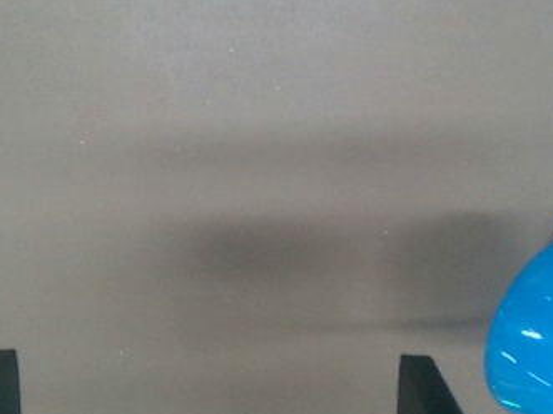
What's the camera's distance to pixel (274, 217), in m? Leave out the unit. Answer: 0.557
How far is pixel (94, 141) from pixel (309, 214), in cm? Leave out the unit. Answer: 19.2
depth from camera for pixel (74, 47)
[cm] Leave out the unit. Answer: 51.8
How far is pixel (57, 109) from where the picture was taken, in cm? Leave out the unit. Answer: 53.1
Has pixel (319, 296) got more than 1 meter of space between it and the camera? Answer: no
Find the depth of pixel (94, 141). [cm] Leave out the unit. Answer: 53.8
